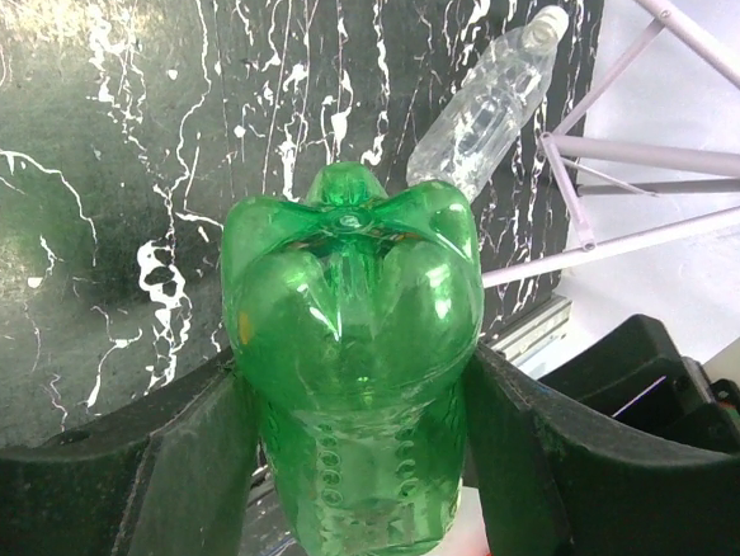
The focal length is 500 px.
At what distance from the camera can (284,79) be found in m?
0.310

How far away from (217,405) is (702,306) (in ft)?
2.286

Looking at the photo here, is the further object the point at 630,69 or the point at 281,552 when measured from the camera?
the point at 630,69

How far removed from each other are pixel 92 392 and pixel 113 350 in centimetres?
2.6

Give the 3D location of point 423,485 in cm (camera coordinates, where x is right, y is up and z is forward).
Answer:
(1.4, -5.5, 13.0)

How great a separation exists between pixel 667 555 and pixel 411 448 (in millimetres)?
74

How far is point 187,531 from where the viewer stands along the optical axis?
3.24 inches

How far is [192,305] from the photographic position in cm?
30.7

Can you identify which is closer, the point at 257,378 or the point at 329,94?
the point at 257,378

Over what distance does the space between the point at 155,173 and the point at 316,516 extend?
0.689 ft

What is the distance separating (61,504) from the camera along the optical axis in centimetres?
5.1

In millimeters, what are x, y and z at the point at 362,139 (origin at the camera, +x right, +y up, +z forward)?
(-6, 103, 370)

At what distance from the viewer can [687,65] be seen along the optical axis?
0.566 m

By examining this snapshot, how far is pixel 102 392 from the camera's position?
0.280 m

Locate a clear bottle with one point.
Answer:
(488, 99)

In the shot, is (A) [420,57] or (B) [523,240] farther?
(B) [523,240]

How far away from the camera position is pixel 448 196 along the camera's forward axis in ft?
0.366

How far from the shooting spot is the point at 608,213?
0.673m
